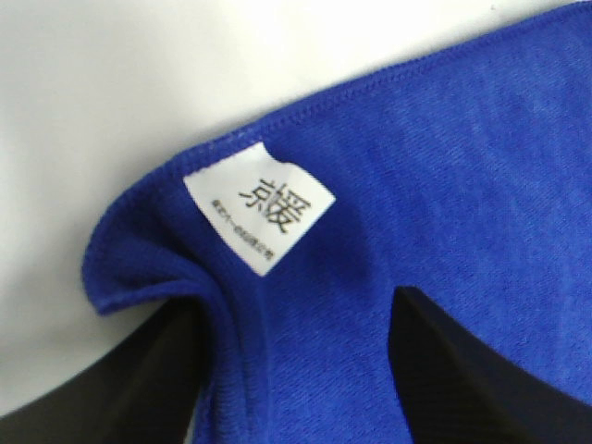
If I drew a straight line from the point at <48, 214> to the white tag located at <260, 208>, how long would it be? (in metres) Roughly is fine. 0.05 m
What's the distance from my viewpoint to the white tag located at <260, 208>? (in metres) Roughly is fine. 0.12 m
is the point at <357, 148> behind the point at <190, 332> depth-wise Yep
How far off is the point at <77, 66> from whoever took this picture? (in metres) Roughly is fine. 0.11 m
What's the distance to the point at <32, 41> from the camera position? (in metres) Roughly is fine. 0.10 m
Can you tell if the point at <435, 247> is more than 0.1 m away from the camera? Yep
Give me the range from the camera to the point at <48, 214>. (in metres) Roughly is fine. 0.11 m
